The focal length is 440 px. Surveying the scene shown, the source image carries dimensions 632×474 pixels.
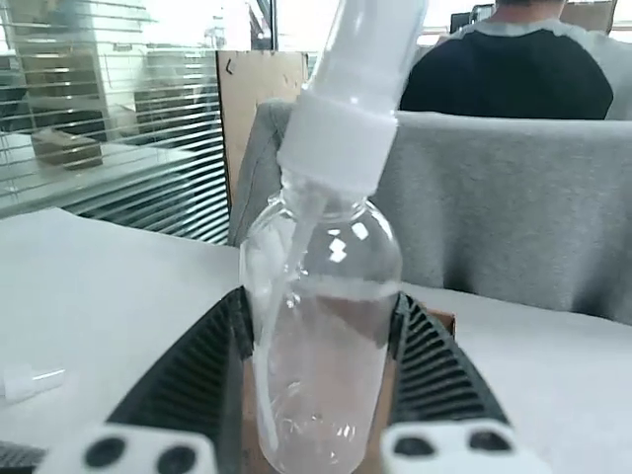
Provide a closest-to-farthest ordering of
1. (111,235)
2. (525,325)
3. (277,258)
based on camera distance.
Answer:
(277,258)
(525,325)
(111,235)

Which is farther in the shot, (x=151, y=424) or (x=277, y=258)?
(x=277, y=258)

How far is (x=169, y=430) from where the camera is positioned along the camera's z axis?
77 millimetres

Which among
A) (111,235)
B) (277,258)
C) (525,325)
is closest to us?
(277,258)

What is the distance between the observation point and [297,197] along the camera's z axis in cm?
10.6

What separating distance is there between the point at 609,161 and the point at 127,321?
484 millimetres

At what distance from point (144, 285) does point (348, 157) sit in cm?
47.5

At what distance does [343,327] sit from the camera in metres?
0.117

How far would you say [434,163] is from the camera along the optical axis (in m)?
0.463

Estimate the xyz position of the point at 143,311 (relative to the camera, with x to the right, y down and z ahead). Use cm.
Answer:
(-18.7, 7.7, 46.2)

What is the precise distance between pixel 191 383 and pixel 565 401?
14.96 inches

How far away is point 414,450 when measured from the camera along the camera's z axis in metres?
0.074

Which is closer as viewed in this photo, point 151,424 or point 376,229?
point 151,424

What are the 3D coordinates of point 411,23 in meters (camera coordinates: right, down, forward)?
(0.017, -0.043, 0.090)

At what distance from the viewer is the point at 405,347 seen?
10.6cm

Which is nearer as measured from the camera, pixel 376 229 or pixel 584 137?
pixel 376 229

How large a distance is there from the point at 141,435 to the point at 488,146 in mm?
432

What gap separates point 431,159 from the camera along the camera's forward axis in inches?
18.23

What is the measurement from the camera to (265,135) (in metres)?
0.540

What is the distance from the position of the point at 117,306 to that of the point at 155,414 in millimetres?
436

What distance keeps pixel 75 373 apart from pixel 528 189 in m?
0.444

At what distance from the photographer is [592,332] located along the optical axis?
471 mm

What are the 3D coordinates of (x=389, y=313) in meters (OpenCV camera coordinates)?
(0.018, 0.021, 0.122)
